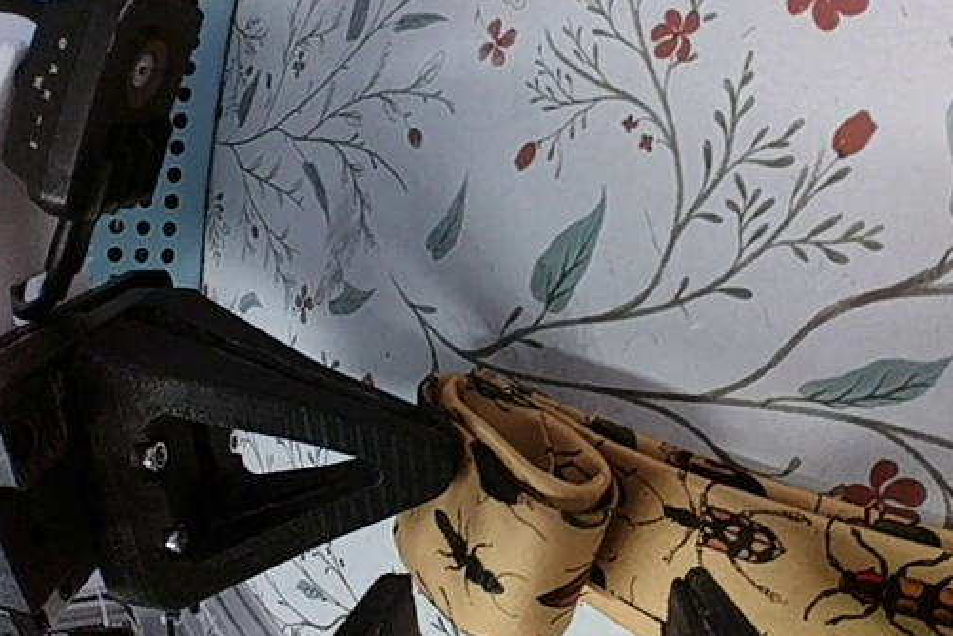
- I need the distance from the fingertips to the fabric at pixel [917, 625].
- Around 65 millimetres
